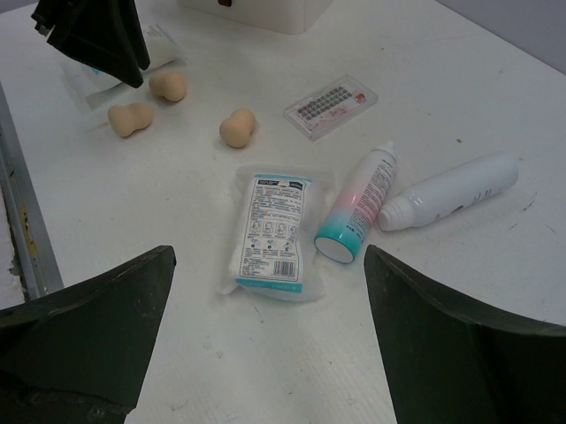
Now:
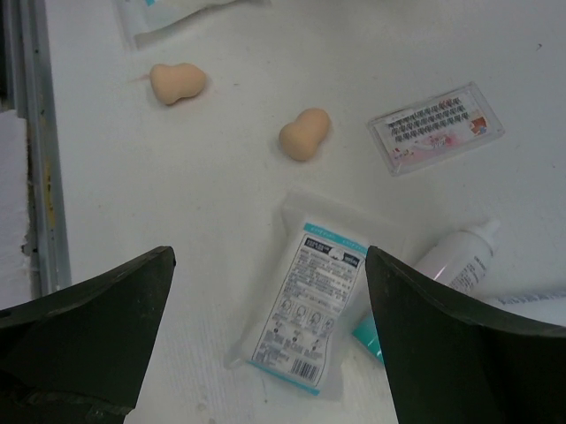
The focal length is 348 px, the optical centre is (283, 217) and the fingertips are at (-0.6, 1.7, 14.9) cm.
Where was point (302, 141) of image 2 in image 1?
[237, 127]
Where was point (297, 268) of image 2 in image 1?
[257, 198]
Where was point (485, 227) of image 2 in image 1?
[385, 146]
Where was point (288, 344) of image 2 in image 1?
[265, 252]
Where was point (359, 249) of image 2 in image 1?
[300, 179]
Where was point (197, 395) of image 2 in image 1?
[201, 337]
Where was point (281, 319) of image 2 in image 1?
[255, 236]
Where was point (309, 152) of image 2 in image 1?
[245, 137]
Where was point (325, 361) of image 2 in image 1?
[298, 258]
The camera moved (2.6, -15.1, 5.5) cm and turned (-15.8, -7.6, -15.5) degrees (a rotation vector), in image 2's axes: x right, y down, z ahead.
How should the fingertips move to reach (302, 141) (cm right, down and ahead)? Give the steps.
Same point in image 1: (237, 127)
Lens distortion: small
With the camera's turn undone = (237, 127) rotated by (15.8, 7.6, 15.5) degrees = (323, 11)
Disparity in y = 11 - 141 = -130 px
Pixels from centre = 11 - 217 = -206 px
Depth = (focal length * move down - pixels from centre * move ahead) / disparity = (348 * (-15.1) - (-206) * 5.5) / (-130) = (-5254.8 - (-1133)) / (-130) = -4121.8 / (-130) = 31.7 cm
Right of the camera = (x - centre x) * depth / focal length = (302 - 283) * 31.7 / 348 = 1.7 cm
Down from the camera = (y - centre y) * depth / focal length = (141 - 217) * 31.7 / 348 = -6.9 cm
Offset = (right, down, depth) - fingertips = (1.7, -6.9, 31.7) - (-0.6, 1.7, 14.9) = (2.3, -8.6, 16.8) cm
Would closing now pinch that exact spot? no
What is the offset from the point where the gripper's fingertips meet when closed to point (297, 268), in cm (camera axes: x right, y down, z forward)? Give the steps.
Same point in image 1: (257, 198)
Lens distortion: small
With the camera's turn undone = (257, 198) rotated by (15.8, 7.6, 15.5) degrees = (323, 98)
Disparity in y = 98 - 268 = -170 px
Pixels from centre = 98 - 217 = -119 px
Depth = (focal length * move down - pixels from centre * move ahead) / disparity = (348 * (-15.1) - (-119) * 5.5) / (-170) = (-5254.8 - (-654.5)) / (-170) = -4600.3 / (-170) = 27.1 cm
Right of the camera = (x - centre x) * depth / focal length = (297 - 283) * 27.1 / 348 = 1.1 cm
Down from the camera = (y - centre y) * depth / focal length = (268 - 217) * 27.1 / 348 = 4.0 cm
Offset = (right, down, depth) - fingertips = (1.1, 4.0, 27.1) - (-0.6, 1.7, 14.9) = (1.7, 2.3, 12.2) cm
Would closing now pinch that exact spot? no
